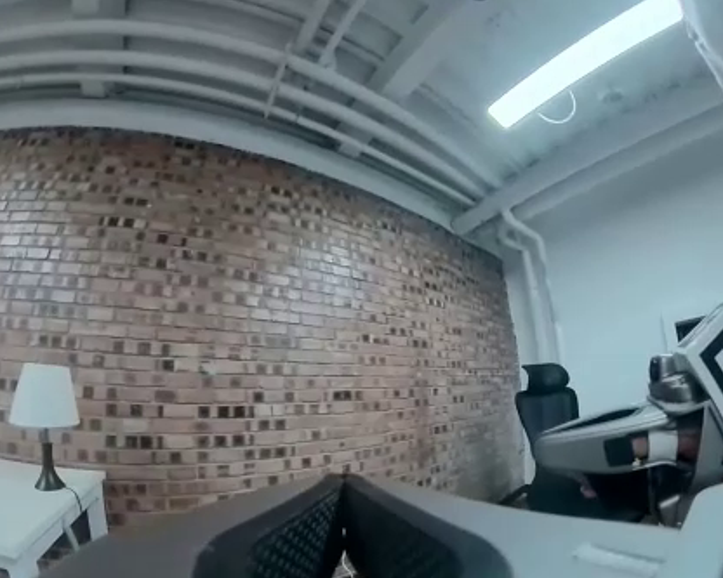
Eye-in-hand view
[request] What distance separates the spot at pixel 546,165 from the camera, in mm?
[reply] 1748 millimetres.
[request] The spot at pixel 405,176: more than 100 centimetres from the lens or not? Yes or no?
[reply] Yes.
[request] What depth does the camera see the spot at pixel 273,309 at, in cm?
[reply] 115.8 centimetres.
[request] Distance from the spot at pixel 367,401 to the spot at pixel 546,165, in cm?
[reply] 210.8 centimetres.
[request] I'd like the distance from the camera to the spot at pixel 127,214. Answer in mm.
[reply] 924 millimetres.
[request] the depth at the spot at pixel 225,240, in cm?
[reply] 114.6 centimetres.
